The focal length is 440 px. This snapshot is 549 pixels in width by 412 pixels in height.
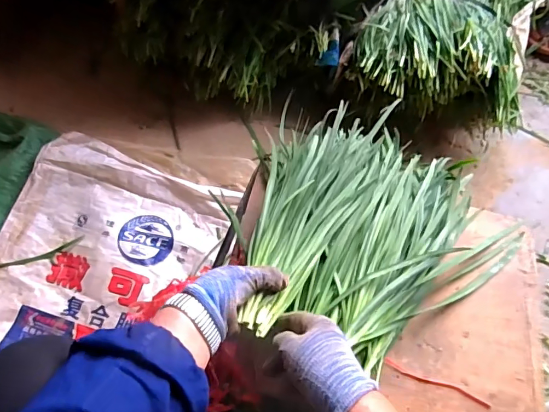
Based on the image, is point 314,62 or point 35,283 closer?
point 35,283

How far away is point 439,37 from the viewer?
94.6 cm

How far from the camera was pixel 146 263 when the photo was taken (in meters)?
0.884

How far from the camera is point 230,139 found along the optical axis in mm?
1064

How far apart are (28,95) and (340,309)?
941 mm

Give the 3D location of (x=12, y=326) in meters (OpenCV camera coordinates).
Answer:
(-0.510, 0.235, 0.824)

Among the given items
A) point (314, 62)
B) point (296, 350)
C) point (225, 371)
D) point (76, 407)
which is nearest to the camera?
point (76, 407)

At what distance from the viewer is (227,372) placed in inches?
22.31

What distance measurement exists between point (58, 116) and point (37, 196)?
23.5 cm

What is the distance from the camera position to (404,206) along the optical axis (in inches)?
26.62

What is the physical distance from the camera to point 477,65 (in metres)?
0.934

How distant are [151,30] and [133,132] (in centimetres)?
25.0

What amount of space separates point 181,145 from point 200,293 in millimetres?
663

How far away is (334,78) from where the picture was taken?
101.3 centimetres

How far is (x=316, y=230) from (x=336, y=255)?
0.140 ft

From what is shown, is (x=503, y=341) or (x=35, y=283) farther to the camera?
(x=35, y=283)

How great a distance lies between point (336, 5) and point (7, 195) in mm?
847

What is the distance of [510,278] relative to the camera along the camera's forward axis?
65.9 cm

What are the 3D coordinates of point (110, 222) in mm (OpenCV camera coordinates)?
(-347, 35, 904)

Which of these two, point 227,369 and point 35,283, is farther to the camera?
point 35,283

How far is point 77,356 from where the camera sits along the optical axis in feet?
1.251

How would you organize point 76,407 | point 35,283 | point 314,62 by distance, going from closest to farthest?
point 76,407, point 35,283, point 314,62

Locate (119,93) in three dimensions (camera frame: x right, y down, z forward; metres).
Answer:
(-0.397, -0.287, 1.095)
